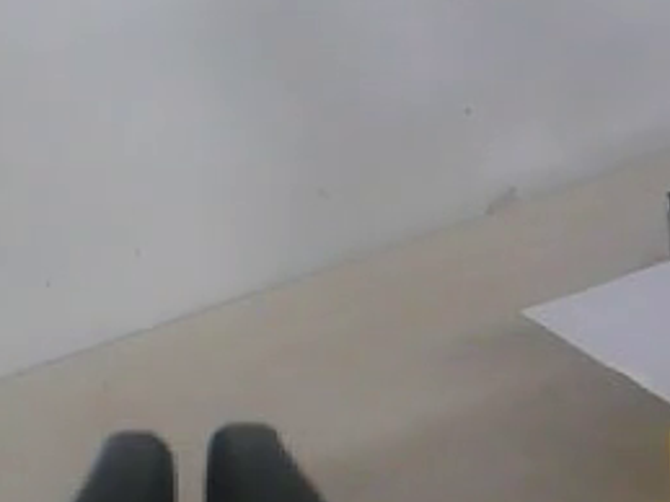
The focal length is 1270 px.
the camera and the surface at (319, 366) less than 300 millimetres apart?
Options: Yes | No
No
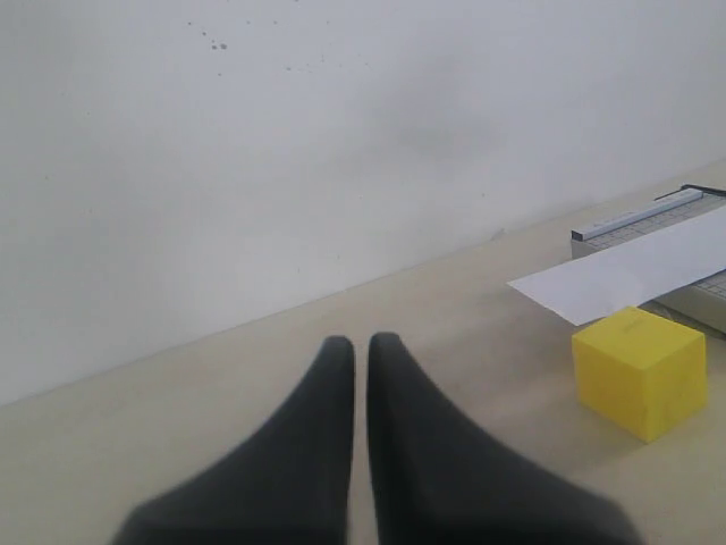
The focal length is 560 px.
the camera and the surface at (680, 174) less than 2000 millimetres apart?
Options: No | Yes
Yes
